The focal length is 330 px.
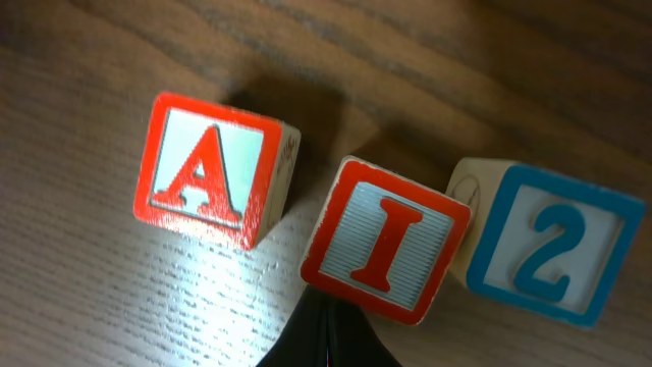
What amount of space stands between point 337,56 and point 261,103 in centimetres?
2.7

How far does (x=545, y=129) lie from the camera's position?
9.6 centimetres

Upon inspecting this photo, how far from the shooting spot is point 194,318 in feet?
0.36

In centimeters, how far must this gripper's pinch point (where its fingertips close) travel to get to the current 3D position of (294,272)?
1.5

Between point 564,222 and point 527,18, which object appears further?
point 527,18

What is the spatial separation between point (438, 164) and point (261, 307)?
0.07 metres

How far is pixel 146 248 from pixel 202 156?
0.179 feet

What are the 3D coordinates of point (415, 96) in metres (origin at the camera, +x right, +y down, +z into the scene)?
(0.027, -0.025, 0.098)

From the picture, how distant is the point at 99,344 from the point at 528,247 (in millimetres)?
134

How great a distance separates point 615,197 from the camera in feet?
0.22

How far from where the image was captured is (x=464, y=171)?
0.296 feet

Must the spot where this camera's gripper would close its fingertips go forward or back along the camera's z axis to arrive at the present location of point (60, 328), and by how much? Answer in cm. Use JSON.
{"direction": "forward", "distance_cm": 1.8}

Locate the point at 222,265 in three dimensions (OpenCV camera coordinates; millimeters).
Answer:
(-32, 27, 107)

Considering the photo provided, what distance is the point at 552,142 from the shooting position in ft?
0.32

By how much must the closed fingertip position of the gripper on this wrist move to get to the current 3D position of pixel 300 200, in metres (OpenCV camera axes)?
(-0.007, -0.029, 0.008)

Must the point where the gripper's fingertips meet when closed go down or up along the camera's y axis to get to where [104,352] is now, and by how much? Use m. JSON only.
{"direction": "down", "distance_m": 0.024}

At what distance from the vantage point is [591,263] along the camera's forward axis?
0.226 feet

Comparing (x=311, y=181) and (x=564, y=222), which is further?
(x=311, y=181)

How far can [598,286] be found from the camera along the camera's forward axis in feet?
0.23

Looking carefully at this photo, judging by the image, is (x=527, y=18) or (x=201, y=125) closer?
(x=201, y=125)

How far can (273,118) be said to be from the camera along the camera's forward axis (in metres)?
0.10

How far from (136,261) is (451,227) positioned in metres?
0.10

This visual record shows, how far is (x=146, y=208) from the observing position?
0.245 feet

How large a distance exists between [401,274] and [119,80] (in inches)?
4.00

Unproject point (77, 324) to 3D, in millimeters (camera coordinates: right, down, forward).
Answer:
(-84, 49, 112)
